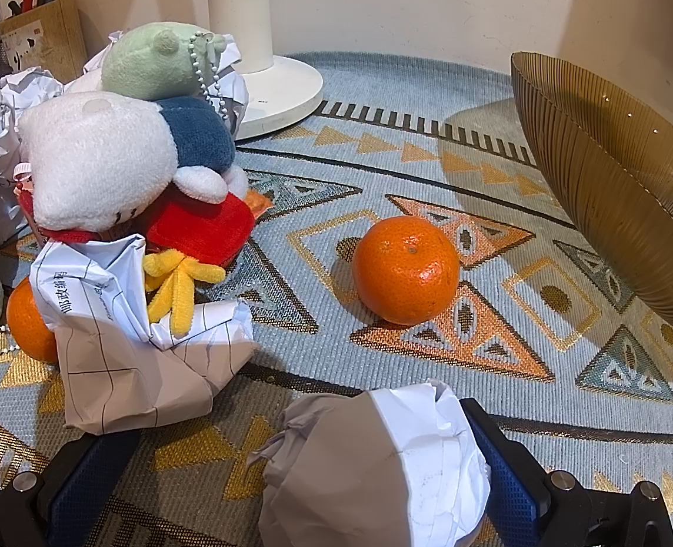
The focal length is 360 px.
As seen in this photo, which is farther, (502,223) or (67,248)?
(502,223)

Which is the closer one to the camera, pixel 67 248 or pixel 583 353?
pixel 67 248

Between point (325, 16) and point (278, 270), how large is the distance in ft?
0.834

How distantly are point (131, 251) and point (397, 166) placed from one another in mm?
163

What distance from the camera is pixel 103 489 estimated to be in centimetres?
6.5

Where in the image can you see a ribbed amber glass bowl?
[640, 211]

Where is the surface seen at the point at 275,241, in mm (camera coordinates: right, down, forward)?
(-27, -14, 158)

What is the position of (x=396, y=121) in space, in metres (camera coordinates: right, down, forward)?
(0.047, -0.111, 0.246)

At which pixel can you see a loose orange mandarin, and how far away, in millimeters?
(405, 270), 119 millimeters

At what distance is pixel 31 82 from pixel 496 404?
22.6 centimetres

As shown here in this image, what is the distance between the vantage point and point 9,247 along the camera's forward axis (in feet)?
0.464

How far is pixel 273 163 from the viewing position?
0.650ft

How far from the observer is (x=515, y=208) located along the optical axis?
196 millimetres

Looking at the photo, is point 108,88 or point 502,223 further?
point 502,223

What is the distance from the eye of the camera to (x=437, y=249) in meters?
0.123

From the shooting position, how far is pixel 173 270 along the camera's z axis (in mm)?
109

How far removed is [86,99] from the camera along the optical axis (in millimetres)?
82

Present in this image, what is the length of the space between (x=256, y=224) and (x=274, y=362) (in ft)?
0.235

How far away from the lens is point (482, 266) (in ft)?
0.531
